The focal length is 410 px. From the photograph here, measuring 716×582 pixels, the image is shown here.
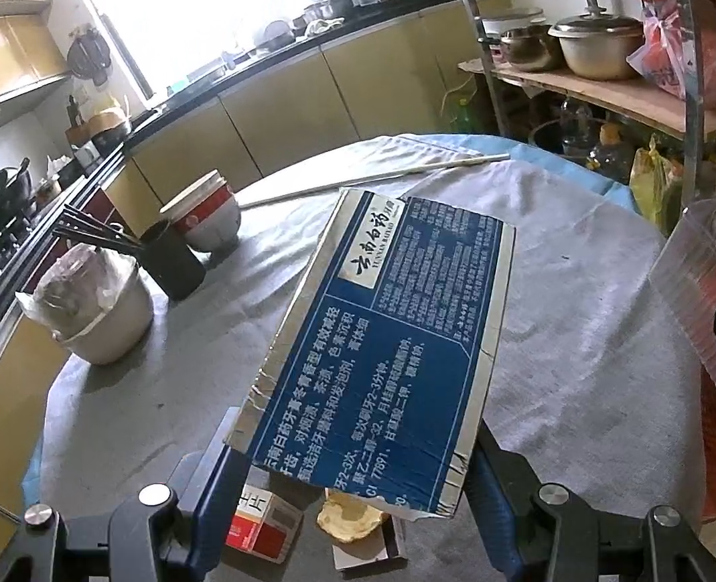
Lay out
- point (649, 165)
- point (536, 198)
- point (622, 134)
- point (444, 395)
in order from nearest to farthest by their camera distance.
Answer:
point (444, 395)
point (536, 198)
point (649, 165)
point (622, 134)

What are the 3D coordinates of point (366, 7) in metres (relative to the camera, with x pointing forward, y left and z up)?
(1.521, -0.043, 1.271)

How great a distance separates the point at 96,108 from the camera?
5.384ft

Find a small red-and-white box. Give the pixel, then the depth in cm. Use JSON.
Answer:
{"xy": [262, 527], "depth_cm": 23.4}

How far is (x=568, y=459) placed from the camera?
0.235 metres

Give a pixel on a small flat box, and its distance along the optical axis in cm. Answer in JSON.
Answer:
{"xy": [370, 549], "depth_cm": 22.6}

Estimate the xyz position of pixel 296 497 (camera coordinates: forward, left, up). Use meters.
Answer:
(0.289, 0.047, -0.160)

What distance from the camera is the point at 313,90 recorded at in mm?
1450

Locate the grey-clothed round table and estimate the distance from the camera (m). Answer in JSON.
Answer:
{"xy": [551, 319], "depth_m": 0.322}

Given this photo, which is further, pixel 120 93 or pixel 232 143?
pixel 120 93

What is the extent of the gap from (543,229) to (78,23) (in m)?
2.288

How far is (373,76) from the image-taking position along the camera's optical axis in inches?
57.57

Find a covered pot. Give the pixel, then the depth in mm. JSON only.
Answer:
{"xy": [101, 312], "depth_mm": 477}

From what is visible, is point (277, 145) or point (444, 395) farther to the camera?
point (277, 145)

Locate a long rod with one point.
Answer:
[362,179]

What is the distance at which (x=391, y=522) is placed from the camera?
0.234 meters

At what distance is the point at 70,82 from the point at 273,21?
1145 millimetres

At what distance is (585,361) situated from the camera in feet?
0.918

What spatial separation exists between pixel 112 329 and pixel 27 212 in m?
0.910

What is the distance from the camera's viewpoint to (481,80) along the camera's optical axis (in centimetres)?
142.8

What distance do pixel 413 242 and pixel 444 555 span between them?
21.5 cm

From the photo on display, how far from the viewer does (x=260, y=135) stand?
1502mm
